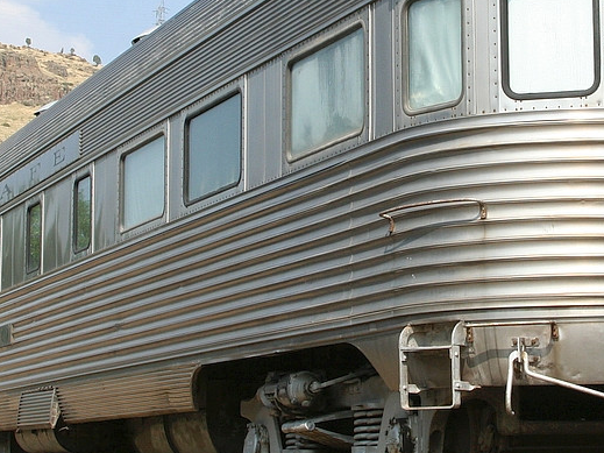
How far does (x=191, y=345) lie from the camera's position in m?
9.71

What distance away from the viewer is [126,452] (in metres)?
13.3

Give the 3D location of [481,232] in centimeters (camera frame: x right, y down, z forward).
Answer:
(92, 3, 704)

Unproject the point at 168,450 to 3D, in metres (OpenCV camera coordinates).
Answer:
(-1.06, 1.77, 11.01)

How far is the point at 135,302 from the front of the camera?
1078 cm

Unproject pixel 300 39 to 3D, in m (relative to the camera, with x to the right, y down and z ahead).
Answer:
(-0.01, -1.20, 8.74)

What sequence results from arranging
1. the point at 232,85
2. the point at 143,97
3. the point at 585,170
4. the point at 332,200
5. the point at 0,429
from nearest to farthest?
the point at 585,170 → the point at 332,200 → the point at 232,85 → the point at 143,97 → the point at 0,429

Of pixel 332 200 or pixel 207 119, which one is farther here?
pixel 207 119

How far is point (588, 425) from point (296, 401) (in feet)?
6.47

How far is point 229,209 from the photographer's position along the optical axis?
9358 millimetres

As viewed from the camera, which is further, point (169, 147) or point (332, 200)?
point (169, 147)

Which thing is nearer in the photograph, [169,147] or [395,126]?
[395,126]

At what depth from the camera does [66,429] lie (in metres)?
12.5

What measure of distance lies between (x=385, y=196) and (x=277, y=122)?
4.96 ft

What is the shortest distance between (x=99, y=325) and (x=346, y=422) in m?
3.33

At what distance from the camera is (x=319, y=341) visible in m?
8.18

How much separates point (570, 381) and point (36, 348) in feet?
23.6

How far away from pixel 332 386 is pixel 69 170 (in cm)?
494

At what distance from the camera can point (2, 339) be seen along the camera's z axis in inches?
552

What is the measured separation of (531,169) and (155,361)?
166 inches

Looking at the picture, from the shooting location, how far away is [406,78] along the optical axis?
767cm

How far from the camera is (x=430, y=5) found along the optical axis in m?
7.64

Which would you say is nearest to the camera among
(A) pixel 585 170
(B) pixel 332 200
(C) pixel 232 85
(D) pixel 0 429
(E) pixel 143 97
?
(A) pixel 585 170
